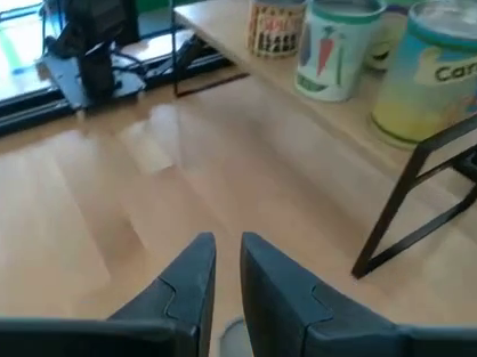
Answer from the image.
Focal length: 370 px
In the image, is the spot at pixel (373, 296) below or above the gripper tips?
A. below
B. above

A

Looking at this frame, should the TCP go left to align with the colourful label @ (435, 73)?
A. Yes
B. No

B

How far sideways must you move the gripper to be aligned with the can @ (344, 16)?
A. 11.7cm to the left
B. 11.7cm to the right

B

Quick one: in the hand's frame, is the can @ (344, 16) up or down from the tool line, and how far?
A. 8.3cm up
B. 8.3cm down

A

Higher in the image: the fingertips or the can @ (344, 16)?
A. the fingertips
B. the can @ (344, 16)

B

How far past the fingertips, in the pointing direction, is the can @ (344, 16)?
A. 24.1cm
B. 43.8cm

A

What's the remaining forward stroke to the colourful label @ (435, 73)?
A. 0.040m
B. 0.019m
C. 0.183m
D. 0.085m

C

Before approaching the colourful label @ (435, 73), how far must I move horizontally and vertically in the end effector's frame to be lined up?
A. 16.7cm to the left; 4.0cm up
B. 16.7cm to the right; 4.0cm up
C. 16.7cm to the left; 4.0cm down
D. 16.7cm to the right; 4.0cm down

B

